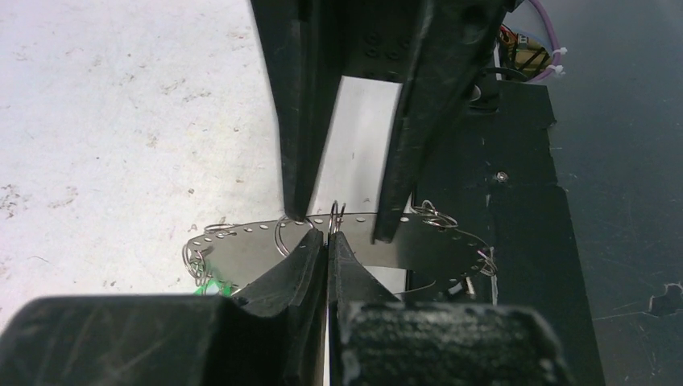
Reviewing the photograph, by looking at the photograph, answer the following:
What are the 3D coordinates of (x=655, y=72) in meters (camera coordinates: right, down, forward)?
(0.360, -0.142, 0.393)

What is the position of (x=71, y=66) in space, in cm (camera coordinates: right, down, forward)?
(-31.0, -15.1, 39.7)

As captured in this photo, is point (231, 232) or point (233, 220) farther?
point (233, 220)

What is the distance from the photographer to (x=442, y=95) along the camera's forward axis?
4.31 inches

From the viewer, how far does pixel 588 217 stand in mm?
296

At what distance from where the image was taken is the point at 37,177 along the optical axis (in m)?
0.317

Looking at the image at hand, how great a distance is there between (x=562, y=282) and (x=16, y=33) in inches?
25.70

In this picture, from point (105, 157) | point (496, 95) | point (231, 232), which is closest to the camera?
point (231, 232)

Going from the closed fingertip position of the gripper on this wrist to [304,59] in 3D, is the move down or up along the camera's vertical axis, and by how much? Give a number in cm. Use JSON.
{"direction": "up", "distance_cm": 6.2}

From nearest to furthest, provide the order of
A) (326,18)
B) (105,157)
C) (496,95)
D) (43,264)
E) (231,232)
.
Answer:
1. (326,18)
2. (231,232)
3. (43,264)
4. (105,157)
5. (496,95)

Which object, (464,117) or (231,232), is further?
(464,117)

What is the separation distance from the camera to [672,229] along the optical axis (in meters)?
0.291

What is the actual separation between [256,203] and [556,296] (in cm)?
25.0

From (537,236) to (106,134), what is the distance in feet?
1.349

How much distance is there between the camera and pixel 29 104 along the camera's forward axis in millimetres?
365

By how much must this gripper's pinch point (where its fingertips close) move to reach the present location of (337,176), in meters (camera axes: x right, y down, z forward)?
(0.004, -0.036, 0.169)

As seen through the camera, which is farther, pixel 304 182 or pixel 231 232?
pixel 231 232

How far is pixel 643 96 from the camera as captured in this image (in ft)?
1.224

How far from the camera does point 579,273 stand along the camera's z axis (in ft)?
0.888

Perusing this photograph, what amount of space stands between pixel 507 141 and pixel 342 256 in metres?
0.290

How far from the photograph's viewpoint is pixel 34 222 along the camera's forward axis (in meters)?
0.293

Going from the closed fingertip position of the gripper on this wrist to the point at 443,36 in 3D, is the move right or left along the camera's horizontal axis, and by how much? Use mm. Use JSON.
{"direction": "right", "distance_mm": 36}

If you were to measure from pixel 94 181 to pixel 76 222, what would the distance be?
0.042 m

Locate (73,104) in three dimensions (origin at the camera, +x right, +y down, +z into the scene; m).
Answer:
(-0.282, -0.098, 0.365)

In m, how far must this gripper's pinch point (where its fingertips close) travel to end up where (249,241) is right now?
0.057

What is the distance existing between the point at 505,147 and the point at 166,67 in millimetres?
376

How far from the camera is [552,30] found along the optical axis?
1.402 ft
